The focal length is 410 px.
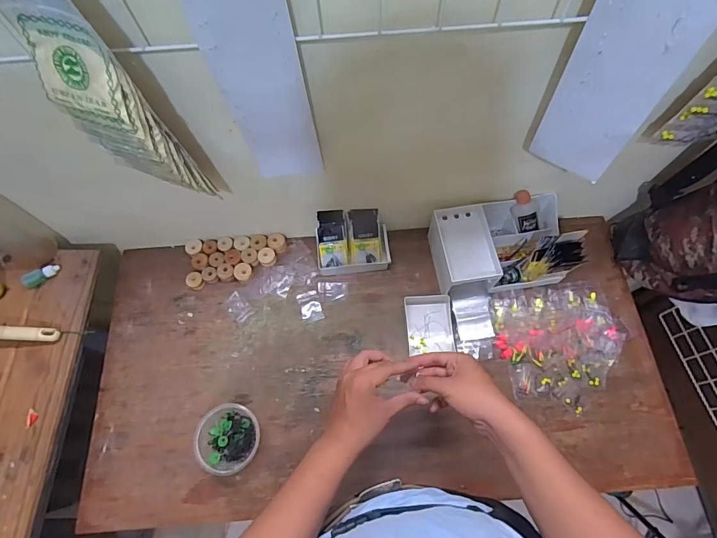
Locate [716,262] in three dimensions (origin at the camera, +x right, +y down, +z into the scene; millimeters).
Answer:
(502, -9, 569)

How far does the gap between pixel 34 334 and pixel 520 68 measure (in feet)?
2.674

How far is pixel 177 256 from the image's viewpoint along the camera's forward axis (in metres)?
0.806

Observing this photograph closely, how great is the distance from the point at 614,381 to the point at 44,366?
3.151 ft

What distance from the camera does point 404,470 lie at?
0.684 metres

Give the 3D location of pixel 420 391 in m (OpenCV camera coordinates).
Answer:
(0.086, 0.168, 0.558)

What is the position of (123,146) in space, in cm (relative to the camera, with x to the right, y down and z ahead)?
(-27.3, -14.2, 47.1)

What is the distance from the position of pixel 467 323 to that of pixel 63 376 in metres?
0.694

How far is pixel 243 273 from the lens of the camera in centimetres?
79.1

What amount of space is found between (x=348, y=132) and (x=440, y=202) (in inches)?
9.31

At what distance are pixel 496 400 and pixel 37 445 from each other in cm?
67.4

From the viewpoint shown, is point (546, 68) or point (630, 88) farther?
point (546, 68)

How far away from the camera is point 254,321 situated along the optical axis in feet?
2.509

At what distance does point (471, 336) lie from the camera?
746mm

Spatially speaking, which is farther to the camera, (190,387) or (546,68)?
(190,387)

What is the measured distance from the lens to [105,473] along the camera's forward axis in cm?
67.6

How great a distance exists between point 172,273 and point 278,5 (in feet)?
1.910

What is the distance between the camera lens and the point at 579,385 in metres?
0.704

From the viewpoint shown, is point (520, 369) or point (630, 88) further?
point (520, 369)

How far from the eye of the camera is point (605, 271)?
781mm

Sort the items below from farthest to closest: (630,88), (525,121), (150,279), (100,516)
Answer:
1. (150,279)
2. (100,516)
3. (525,121)
4. (630,88)

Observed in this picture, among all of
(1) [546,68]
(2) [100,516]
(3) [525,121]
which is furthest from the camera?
(2) [100,516]

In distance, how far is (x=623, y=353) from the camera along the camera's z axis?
2.356ft
